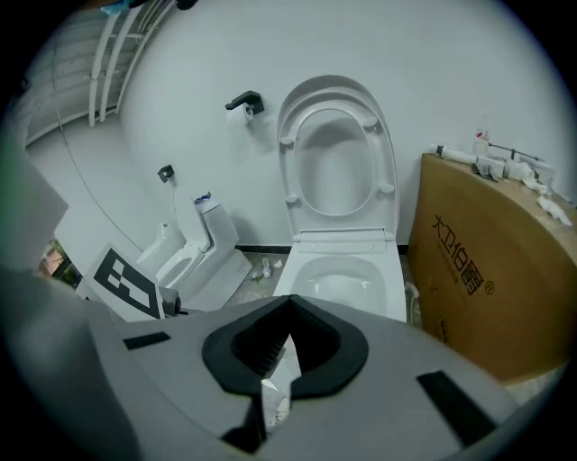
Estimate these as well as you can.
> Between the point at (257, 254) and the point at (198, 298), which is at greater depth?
The farther one is the point at (257, 254).
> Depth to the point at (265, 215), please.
It's roughly 1.005 m from the lens.
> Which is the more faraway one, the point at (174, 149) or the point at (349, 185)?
Looks like the point at (174, 149).
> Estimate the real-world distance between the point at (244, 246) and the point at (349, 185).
Looks like 1.169 m.
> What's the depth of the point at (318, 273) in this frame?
Its depth is about 0.500 m.
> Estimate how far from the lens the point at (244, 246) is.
Close to 1.336 m.
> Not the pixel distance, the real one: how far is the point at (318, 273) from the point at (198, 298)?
I get 0.807 m.
